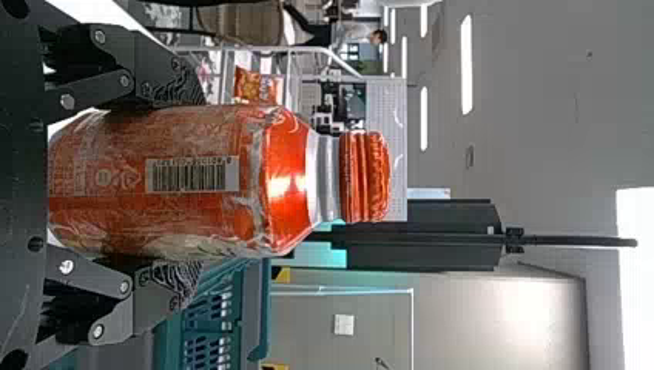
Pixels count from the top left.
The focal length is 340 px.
Operator: How much further away from here is the point at (457, 99) than the point at (361, 315) in m? Digits only.
Robot: 2.49
Operator: What is the direct line distance between the point at (117, 216) and the ribbed red cap at (366, 178) in m? Digits only.
Robot: 0.10
Operator: Would you say the ribbed red cap at (366, 178) or the point at (525, 108) is farther from the camera?
Robot: point at (525, 108)
Operator: In this picture, how far from the camera is the point at (483, 350) in m? Digits only.
Robot: 2.13
Operator: So how much further back is the point at (292, 336) than the point at (117, 216), then in m? Digits only.
Robot: 2.09
Operator: Along the viewing direction, how far away is the point at (509, 233) in m? Digits only.
Robot: 1.45
Operator: How far are the point at (509, 233) and the point at (292, 336) from each other in m? Digits only.
Robot: 1.52
